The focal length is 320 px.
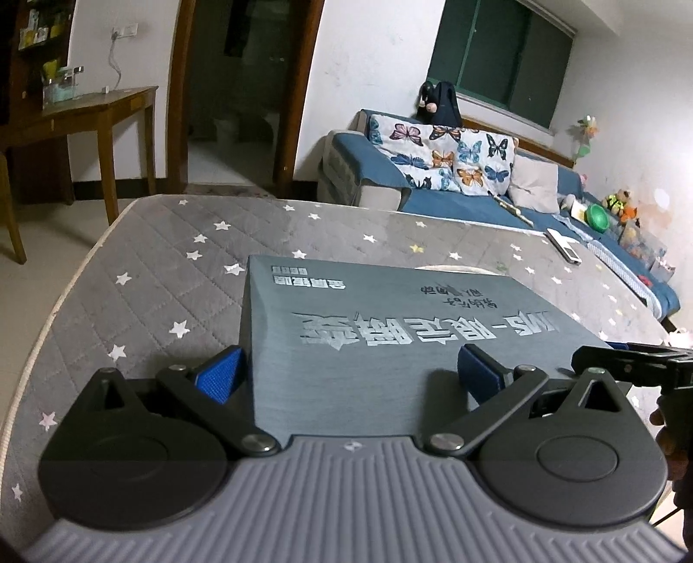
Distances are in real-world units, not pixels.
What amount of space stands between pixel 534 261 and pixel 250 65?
11.393 ft

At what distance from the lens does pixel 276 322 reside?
137 millimetres

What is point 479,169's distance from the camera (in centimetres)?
204.5

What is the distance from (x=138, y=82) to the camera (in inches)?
55.07

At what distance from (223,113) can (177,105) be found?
165.6 centimetres

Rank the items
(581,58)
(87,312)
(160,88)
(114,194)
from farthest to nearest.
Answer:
(581,58), (160,88), (114,194), (87,312)

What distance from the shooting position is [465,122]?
2256mm

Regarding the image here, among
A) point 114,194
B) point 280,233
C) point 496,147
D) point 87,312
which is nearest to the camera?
point 87,312

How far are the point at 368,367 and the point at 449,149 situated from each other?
82.38 inches

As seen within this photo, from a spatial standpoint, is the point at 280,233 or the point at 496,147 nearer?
the point at 280,233

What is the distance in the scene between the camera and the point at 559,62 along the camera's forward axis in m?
2.557

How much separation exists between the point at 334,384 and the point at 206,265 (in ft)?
1.155

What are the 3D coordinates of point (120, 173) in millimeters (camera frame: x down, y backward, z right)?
(-658, -1696, -1576)

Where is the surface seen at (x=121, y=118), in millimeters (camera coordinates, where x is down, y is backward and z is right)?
(-694, -1064, -1059)

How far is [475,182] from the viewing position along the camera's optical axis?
2046 millimetres

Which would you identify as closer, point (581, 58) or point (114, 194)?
point (114, 194)

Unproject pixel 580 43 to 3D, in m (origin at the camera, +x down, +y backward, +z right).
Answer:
(-2.641, -2.304, 2.642)

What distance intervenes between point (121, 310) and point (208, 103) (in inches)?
138.13

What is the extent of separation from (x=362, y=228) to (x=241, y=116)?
10.686ft

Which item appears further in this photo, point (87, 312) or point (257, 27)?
point (257, 27)

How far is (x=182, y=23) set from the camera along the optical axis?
127.1 centimetres

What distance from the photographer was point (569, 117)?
2.721 m

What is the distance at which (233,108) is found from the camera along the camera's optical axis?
3.053 metres
